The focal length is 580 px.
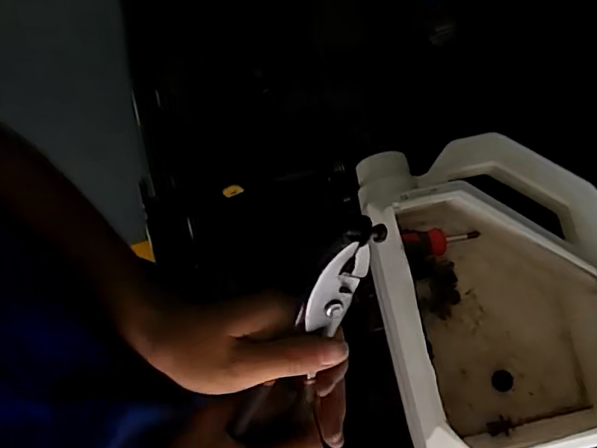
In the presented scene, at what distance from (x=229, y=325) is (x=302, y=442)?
99 mm

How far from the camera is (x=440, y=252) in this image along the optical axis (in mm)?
556

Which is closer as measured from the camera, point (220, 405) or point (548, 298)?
point (220, 405)

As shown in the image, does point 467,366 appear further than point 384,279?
Yes

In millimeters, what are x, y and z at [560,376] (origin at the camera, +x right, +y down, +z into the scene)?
(246, 144, 536)

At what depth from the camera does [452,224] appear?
0.567 m

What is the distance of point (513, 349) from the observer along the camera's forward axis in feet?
1.797

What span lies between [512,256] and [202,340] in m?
0.346

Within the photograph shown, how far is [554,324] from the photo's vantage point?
54.9 cm

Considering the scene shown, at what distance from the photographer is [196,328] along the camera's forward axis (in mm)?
348

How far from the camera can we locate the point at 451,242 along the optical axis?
561 millimetres

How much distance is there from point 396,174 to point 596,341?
24.8 cm

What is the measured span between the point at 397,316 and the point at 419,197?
0.100 metres

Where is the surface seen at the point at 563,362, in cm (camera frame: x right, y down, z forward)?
(25.1, 13.1, 53.9)

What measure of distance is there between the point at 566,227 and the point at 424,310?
5.90 inches

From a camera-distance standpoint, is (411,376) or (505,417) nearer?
(411,376)

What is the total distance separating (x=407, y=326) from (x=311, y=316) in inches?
5.73

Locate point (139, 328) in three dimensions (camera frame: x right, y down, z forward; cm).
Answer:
(-9.9, 6.5, 36.2)

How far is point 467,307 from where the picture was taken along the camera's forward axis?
0.557 metres

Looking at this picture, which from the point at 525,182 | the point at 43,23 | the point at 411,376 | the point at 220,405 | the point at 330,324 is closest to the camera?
the point at 330,324

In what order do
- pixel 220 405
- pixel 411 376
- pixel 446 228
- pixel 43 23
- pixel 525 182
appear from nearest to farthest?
pixel 220 405, pixel 411 376, pixel 525 182, pixel 446 228, pixel 43 23

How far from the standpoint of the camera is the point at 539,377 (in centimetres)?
53.8

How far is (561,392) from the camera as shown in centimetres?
53.1
